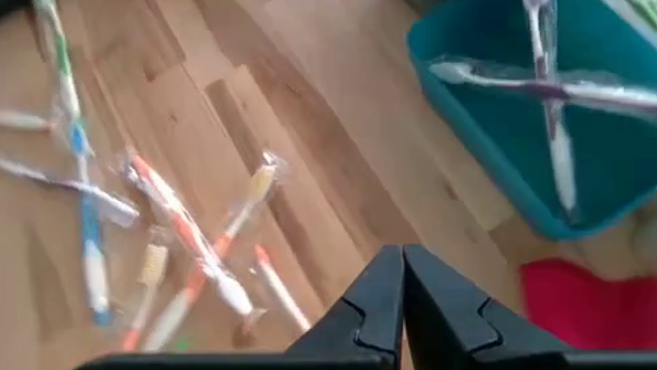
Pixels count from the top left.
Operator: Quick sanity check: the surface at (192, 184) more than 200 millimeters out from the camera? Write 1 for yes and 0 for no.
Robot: 1
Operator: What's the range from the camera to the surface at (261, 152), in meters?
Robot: 0.372 meters
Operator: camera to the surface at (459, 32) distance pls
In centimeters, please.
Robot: 31.9 centimeters
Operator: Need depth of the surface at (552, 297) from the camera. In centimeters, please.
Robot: 27.1 centimeters
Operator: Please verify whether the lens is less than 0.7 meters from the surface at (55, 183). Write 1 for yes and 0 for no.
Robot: 1
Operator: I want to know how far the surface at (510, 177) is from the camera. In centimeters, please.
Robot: 27.4 centimeters
